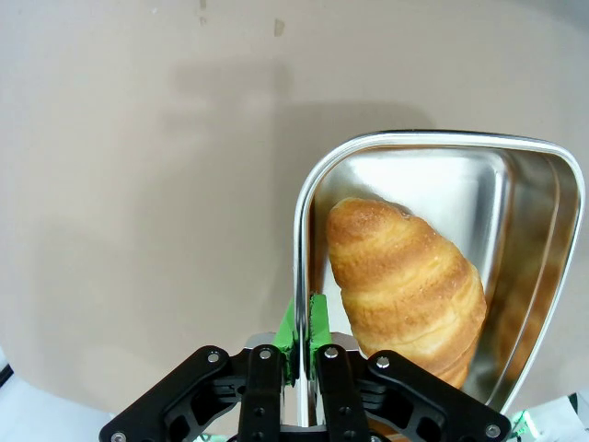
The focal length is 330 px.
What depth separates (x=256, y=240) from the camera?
9.90 inches

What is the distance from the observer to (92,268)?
0.26m

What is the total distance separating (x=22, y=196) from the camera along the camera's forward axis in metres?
0.24

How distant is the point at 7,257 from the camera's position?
258mm

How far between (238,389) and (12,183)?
296mm

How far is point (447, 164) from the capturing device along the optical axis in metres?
0.17

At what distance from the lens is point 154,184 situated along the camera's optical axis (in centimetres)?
23.7

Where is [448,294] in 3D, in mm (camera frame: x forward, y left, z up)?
(146, -74, -33)

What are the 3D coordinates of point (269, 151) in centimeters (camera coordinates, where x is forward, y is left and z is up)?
(23.0, 1.8, 5.2)

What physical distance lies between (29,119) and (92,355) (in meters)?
0.25

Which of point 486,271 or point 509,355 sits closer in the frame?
point 509,355

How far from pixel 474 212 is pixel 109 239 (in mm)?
277

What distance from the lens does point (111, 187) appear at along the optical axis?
237 mm

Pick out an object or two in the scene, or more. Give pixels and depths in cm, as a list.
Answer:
- croissant (405, 277): 14.9 cm

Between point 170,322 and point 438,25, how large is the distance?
0.33 meters

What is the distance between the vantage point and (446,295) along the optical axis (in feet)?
0.48

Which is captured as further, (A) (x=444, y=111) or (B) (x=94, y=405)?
(B) (x=94, y=405)
